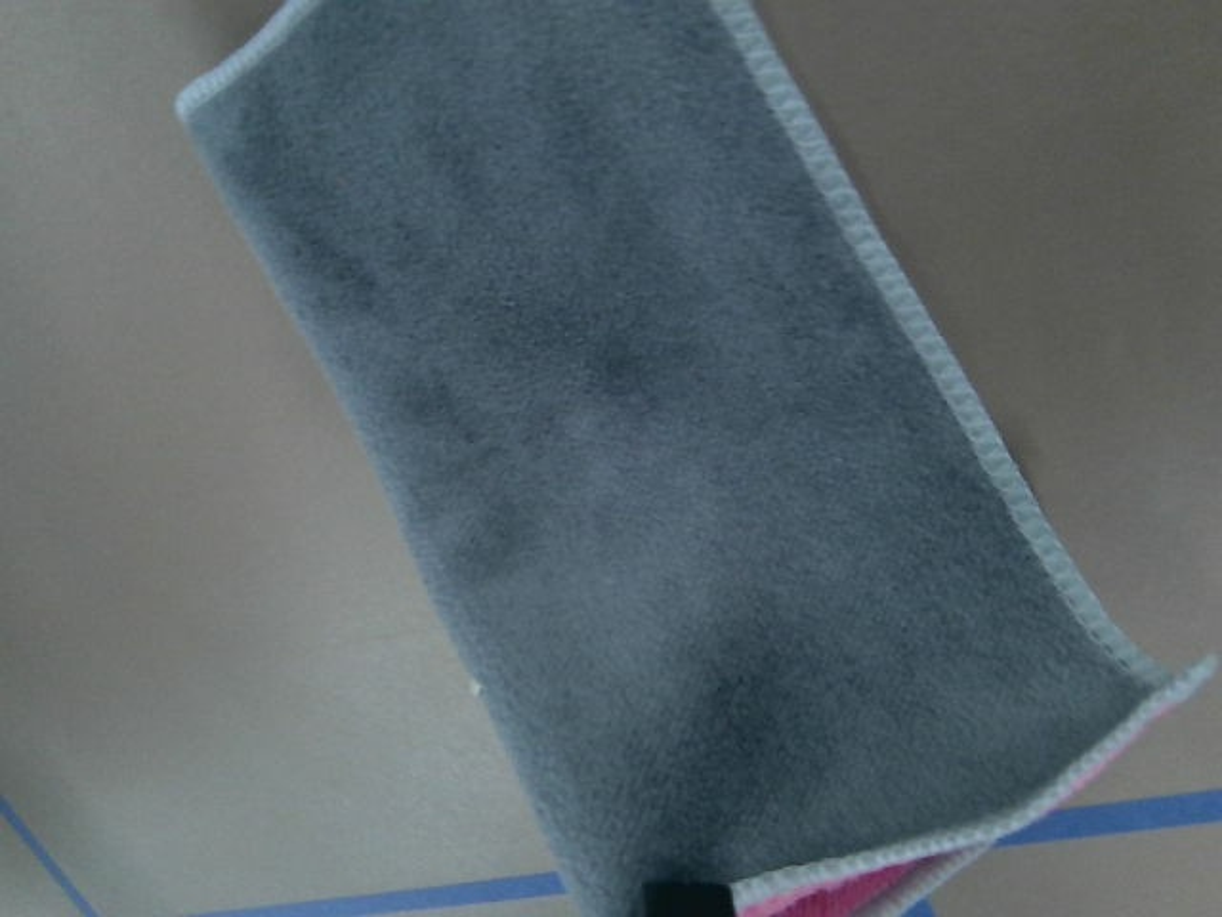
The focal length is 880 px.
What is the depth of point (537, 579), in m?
0.21
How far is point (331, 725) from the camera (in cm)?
31.3
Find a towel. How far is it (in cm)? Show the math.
Location: (766, 606)
Edges: (424, 579), (889, 250)
Apparent size = sqrt((889 - 424)**2 + (579 - 250)**2) = 570 px
Actual size ~ 13.3 cm
Distance = focal length * actual size / apparent size = 880 * 13.3 / 570 = 20.5 cm
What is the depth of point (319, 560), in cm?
28.0
